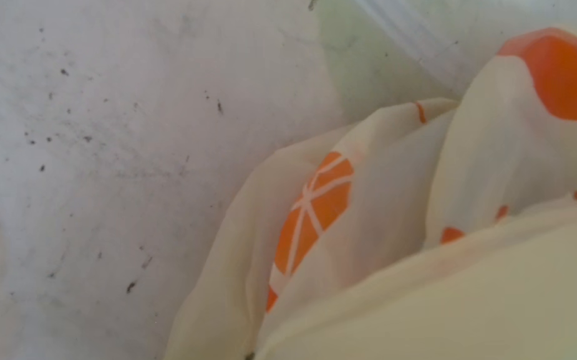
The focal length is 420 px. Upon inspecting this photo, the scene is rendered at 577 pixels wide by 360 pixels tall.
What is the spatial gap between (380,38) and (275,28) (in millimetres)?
48

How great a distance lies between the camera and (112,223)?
11.6 centimetres

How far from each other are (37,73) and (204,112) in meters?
0.05

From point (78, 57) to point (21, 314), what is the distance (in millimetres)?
64

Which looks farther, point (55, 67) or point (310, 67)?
point (310, 67)

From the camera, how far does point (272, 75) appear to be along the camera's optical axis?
0.462 ft

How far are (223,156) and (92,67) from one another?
45mm

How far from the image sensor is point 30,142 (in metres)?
0.10

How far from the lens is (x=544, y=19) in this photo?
0.23 m

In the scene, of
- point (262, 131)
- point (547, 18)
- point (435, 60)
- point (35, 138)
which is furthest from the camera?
point (547, 18)

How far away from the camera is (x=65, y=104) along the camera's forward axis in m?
0.11

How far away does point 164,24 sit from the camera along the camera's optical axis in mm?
121

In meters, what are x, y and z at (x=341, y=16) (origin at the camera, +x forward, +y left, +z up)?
(0.155, -0.020, 0.058)

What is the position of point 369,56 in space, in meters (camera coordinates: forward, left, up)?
(0.163, -0.031, 0.046)

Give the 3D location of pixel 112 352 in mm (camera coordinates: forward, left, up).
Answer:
(118, 49, -44)

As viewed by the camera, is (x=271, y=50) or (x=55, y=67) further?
(x=271, y=50)

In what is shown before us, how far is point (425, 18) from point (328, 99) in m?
0.06

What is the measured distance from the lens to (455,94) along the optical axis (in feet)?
0.62

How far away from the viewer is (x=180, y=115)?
0.12 meters

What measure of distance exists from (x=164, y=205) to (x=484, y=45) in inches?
6.49

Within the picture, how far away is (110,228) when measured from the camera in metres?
0.12

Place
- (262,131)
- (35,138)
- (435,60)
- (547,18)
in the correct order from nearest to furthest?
(35,138)
(262,131)
(435,60)
(547,18)

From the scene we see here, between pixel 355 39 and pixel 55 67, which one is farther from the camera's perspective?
pixel 355 39
